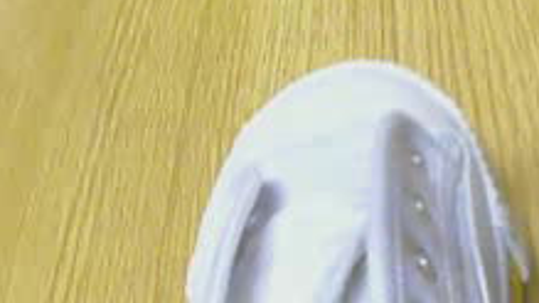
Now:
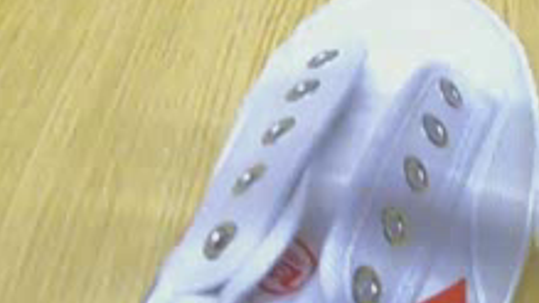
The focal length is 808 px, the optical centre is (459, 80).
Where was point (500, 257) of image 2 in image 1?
out of view
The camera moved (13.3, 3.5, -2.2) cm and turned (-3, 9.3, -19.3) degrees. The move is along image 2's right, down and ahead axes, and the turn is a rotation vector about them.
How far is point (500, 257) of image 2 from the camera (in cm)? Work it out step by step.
Same point in image 1: out of view, so can't triangulate
Depth ≈ 18.7 cm
